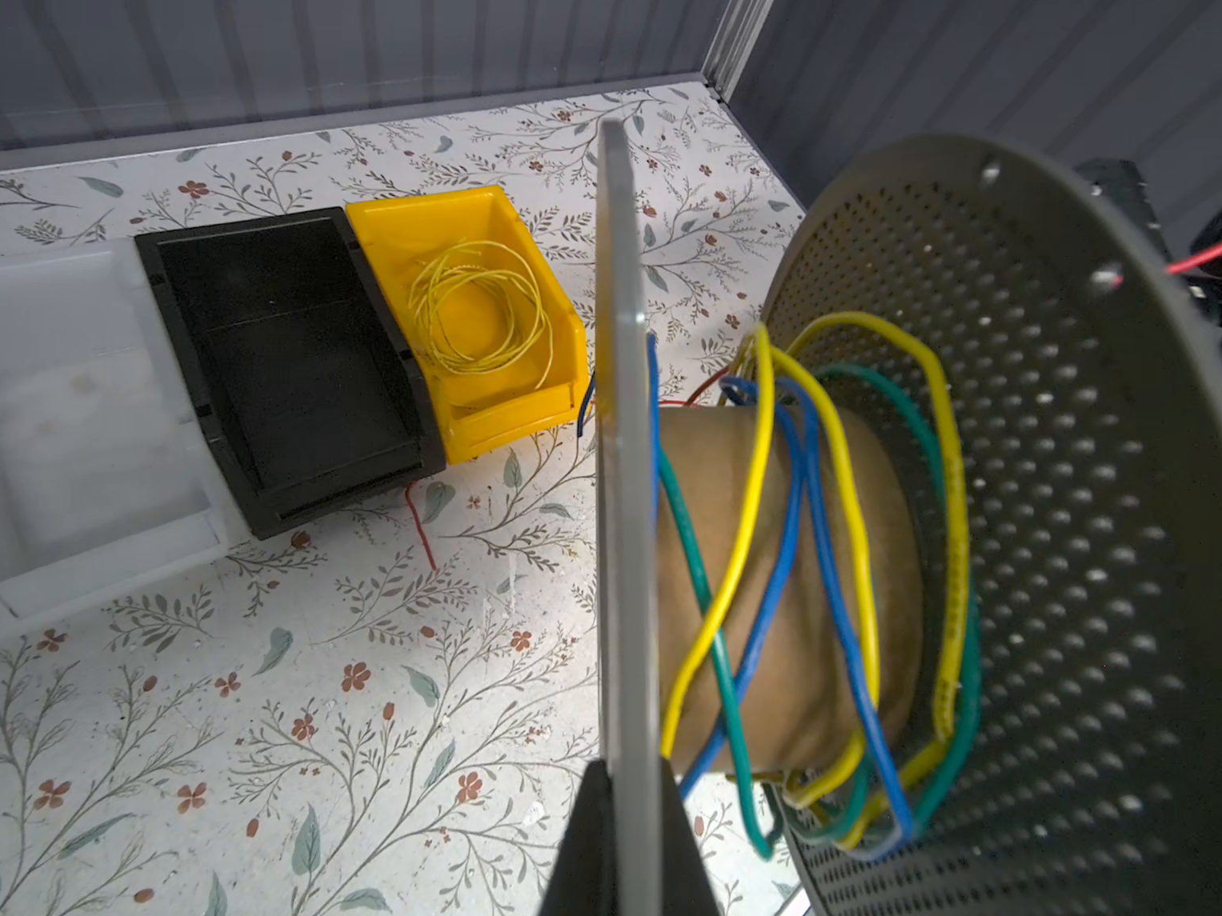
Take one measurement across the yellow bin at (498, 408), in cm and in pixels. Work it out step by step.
Real span ≈ 18.4 cm
Opposite edges: (434, 194), (531, 434)
Apparent span = √((531 - 434)² + (434 - 194)²) = 259 px
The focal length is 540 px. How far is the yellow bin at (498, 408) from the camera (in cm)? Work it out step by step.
Distance = focal length · real span / apparent span = 540 · 18.4 / 259 = 38.4 cm
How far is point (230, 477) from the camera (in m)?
0.304
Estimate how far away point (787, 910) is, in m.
0.363
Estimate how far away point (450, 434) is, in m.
0.370
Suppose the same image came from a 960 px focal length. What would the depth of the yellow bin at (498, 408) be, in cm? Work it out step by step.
Distance = focal length · real span / apparent span = 960 · 18.4 / 259 = 68.2 cm
